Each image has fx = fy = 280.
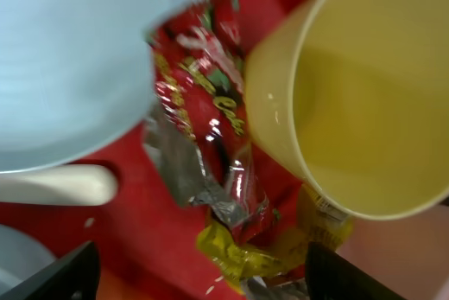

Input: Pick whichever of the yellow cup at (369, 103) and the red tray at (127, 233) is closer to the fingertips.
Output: the red tray
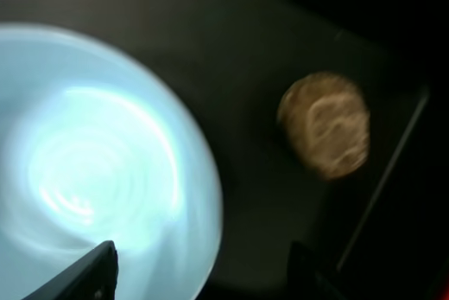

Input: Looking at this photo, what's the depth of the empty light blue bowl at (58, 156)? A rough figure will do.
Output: 13 cm
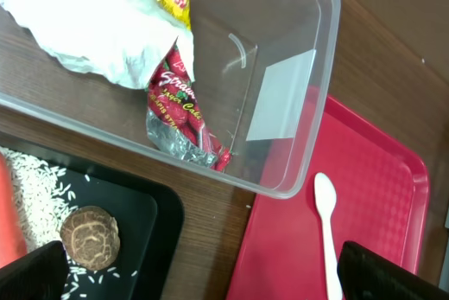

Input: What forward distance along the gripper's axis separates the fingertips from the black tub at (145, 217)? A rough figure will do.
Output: 13 cm
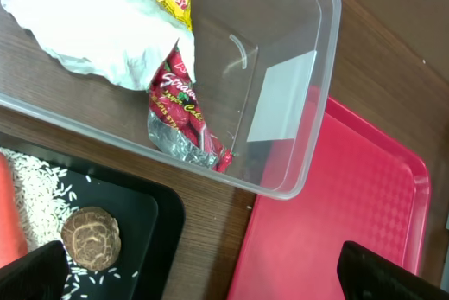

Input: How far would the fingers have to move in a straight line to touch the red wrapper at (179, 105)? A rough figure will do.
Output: 14 cm
